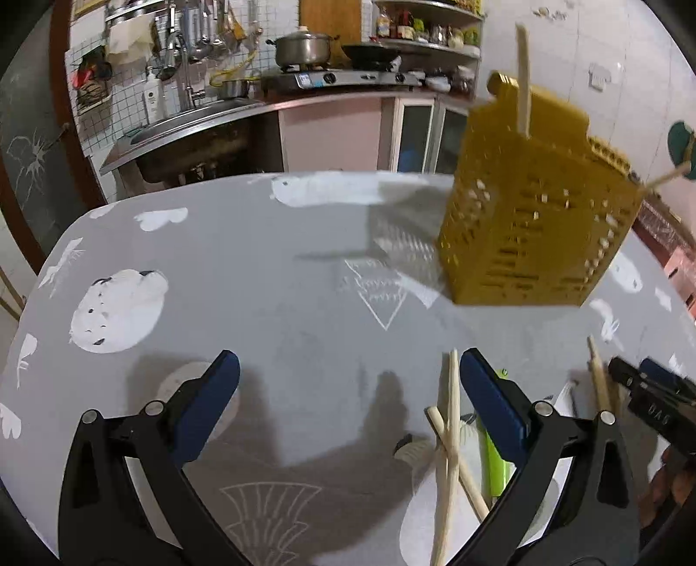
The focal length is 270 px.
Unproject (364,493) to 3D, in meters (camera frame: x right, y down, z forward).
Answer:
(0.008, 0.110, 0.105)

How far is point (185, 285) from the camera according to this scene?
0.626 feet

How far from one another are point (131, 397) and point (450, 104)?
1568mm

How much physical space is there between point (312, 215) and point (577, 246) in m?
0.233

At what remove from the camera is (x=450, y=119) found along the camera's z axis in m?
1.197

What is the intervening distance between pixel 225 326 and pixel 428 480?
15.8cm

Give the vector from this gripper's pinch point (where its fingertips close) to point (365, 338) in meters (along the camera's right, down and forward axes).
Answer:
(0.011, 0.004, 0.038)

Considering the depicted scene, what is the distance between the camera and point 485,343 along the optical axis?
16.7 cm

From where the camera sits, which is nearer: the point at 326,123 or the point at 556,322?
the point at 556,322

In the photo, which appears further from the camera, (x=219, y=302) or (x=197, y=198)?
(x=197, y=198)

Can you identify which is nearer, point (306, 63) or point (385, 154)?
point (306, 63)

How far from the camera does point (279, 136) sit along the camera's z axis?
33.36 inches

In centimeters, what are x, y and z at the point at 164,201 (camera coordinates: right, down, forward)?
(-23.7, -9.8, 27.8)

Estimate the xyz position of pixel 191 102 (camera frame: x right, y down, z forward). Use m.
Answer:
(-0.705, -0.788, 0.862)

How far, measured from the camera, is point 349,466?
11.5 centimetres

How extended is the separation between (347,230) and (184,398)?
0.643ft

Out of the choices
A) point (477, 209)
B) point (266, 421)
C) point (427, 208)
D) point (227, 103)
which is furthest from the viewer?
point (227, 103)

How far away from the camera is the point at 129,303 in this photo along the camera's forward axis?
0.172 metres

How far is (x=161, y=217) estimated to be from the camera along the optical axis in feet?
0.831

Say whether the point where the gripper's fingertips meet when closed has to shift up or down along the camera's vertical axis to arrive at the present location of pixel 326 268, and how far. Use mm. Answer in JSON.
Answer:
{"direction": "up", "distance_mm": 42}

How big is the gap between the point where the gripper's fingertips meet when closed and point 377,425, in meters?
0.049

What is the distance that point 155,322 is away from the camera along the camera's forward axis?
0.538ft

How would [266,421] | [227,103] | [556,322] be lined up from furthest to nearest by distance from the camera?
[227,103]
[556,322]
[266,421]

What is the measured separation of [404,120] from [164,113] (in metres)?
1.163

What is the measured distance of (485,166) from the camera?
0.140 m

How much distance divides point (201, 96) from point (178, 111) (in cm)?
14.7

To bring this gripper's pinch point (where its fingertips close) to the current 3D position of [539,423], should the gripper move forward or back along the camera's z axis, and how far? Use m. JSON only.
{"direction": "back", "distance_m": 0.075}
